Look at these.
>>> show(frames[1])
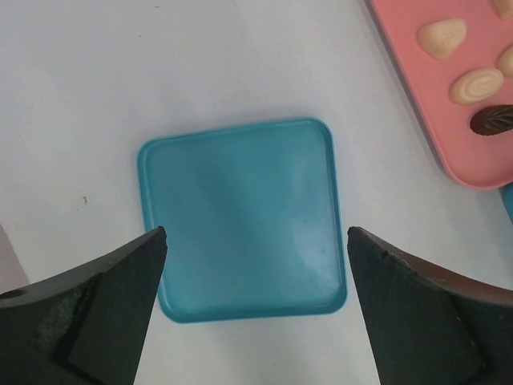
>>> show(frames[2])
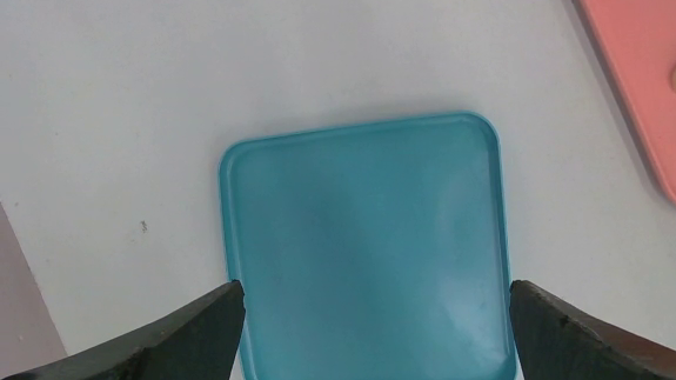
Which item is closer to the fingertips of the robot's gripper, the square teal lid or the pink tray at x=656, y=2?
the square teal lid

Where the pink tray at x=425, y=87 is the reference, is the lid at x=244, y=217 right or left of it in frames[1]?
left

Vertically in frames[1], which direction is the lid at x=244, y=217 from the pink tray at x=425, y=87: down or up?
down

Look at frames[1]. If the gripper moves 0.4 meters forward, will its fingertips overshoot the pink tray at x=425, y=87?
yes

